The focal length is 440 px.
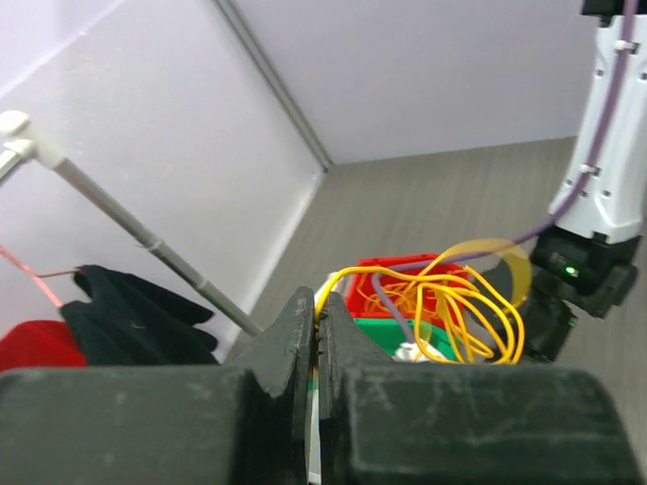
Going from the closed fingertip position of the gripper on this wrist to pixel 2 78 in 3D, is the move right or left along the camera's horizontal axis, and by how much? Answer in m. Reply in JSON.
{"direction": "left", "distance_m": 0.459}

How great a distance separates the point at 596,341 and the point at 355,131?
0.696 metres

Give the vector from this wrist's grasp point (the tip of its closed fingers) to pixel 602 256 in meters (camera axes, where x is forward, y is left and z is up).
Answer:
(0.228, -0.245, 0.007)

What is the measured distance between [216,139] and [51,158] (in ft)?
1.576

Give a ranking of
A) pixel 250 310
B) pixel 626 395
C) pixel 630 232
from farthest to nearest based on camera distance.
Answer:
pixel 250 310, pixel 626 395, pixel 630 232

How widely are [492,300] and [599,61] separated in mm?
213

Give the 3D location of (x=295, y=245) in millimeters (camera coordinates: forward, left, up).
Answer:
(1024, 65, -6)

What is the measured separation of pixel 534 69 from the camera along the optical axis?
30.69 inches

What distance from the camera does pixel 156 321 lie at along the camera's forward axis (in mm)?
678

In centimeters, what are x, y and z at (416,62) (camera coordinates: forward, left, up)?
(86.3, -18.3, 35.7)

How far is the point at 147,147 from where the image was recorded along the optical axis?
2.610 ft

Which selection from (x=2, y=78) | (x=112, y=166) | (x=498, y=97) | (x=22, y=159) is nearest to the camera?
(x=22, y=159)

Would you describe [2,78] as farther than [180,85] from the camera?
No

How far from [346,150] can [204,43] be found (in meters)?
0.419

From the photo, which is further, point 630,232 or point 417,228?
point 417,228

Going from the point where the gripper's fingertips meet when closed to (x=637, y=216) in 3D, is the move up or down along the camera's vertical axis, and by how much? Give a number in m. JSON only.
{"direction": "up", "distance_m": 0.041}

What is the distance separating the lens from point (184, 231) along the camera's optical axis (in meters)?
0.854

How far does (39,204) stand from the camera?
65.6 centimetres

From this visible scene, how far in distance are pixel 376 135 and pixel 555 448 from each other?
106.1 centimetres

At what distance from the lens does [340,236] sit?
963 mm

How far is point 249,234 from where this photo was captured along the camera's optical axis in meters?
0.983

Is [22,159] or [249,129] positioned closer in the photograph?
[22,159]

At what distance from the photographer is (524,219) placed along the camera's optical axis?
753 millimetres

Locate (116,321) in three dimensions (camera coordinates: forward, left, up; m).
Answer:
(0.518, 0.247, -0.095)

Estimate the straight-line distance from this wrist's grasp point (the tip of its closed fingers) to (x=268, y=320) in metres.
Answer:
0.773

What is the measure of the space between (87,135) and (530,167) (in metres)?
0.787

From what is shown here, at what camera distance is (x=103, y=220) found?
73.1 centimetres
